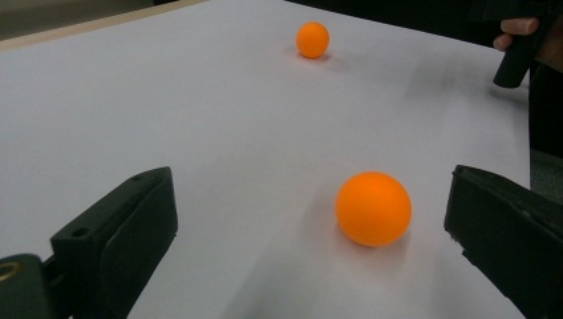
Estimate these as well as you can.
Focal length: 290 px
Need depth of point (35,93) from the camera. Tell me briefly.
From where the picture was taken, point (35,93) is about 0.257m away.
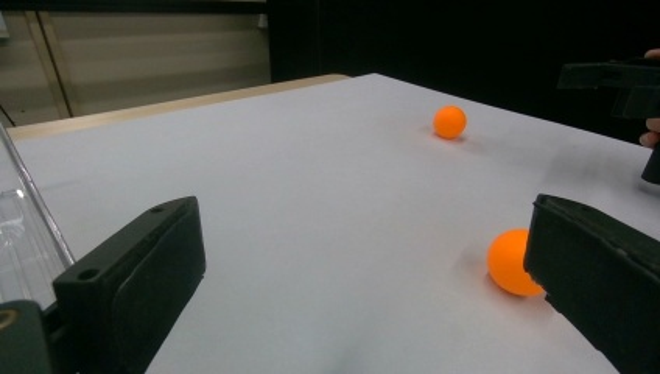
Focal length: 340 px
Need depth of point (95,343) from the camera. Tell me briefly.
From where the picture was taken, point (95,343) is about 0.056m away.
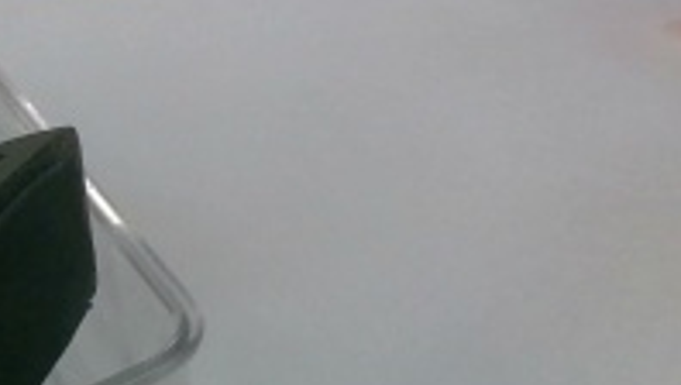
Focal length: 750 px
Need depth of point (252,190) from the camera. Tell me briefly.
From where the picture was taken, point (252,190) is about 0.272m away.
